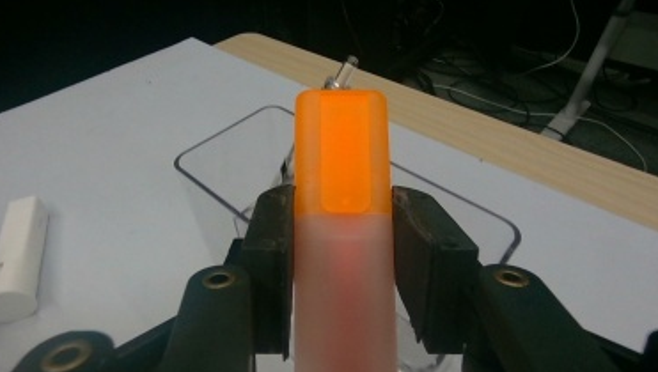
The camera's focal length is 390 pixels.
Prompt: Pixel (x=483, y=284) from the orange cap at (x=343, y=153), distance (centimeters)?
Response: Straight line: 4.5 cm.

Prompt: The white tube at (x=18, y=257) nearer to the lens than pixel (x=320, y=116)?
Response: No

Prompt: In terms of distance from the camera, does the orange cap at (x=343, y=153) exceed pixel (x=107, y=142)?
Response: No

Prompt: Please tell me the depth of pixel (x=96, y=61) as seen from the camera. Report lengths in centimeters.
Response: Somewhere near 65.8 cm.

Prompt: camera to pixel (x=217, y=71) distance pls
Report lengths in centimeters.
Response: Somewhere near 43.9 cm.

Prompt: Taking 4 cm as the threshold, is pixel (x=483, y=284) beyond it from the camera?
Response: Yes

